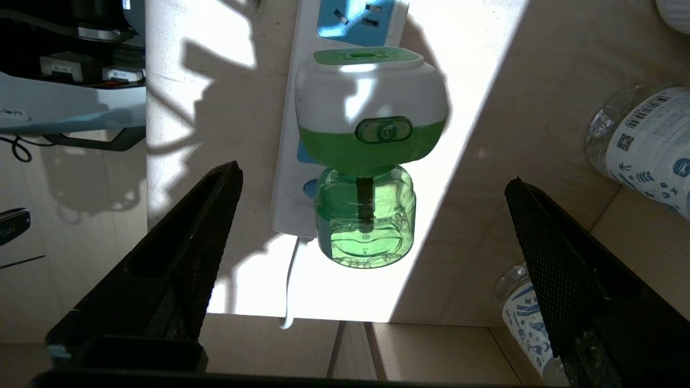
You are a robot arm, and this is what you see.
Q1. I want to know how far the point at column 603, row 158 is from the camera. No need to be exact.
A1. ~246 mm

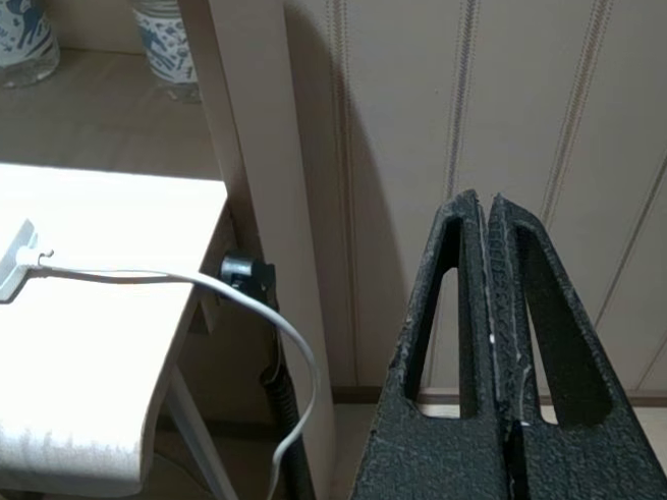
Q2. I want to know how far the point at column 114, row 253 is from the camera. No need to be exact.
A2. ~459 mm

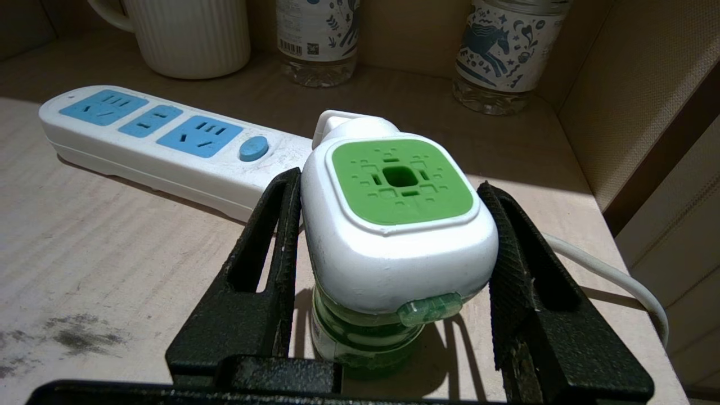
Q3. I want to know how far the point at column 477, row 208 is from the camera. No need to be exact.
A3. ~91 mm

